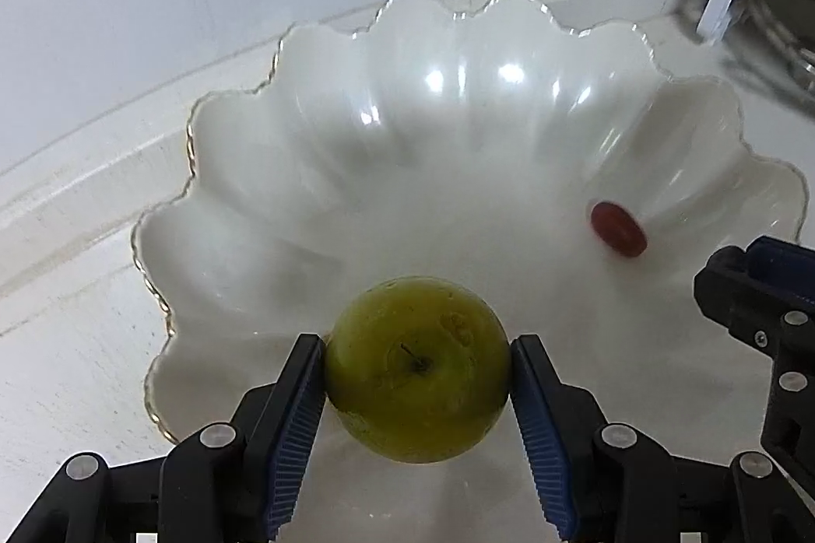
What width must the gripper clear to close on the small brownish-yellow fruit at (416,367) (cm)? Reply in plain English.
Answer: Approximately 4.3 cm.
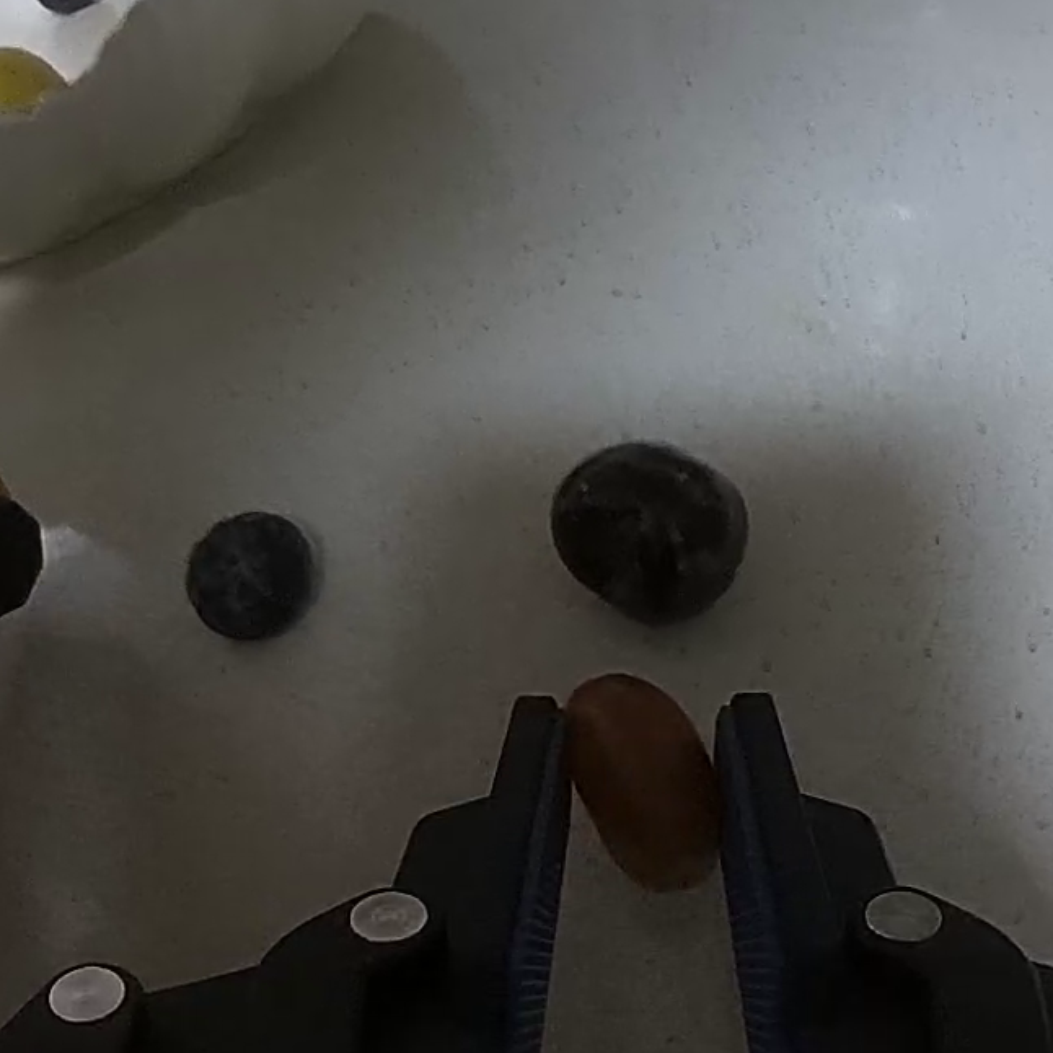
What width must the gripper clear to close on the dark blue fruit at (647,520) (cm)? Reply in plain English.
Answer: Approximately 3.0 cm.
